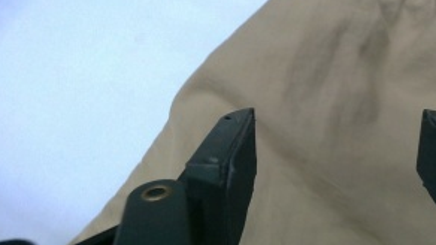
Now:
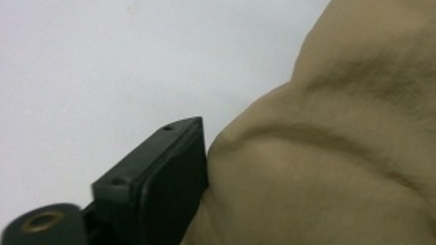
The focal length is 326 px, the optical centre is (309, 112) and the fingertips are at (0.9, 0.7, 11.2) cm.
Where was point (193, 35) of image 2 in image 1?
[174, 57]
